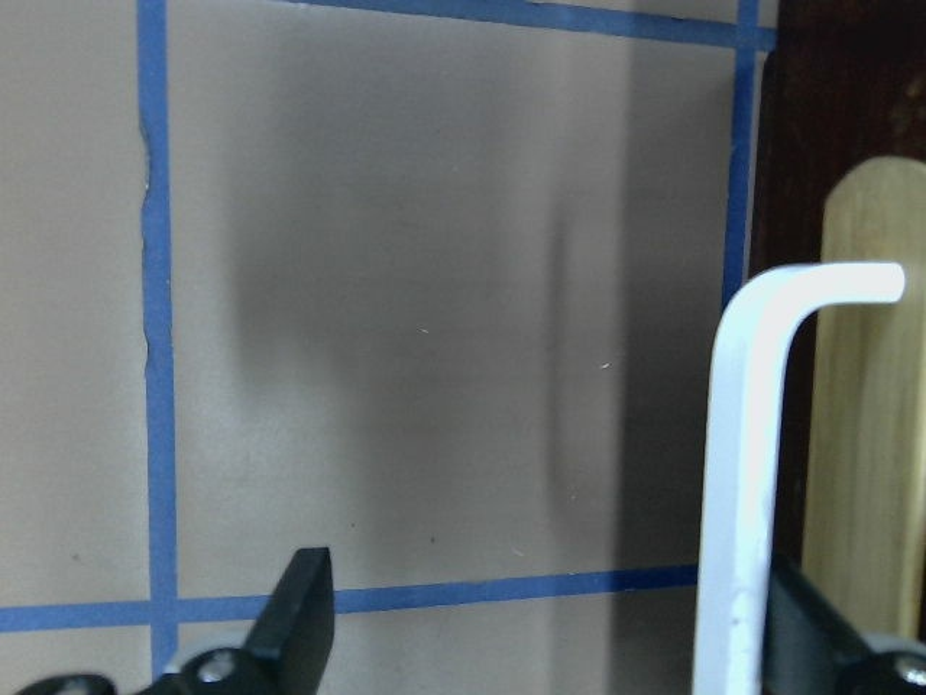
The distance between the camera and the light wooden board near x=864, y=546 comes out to 6.3 in.
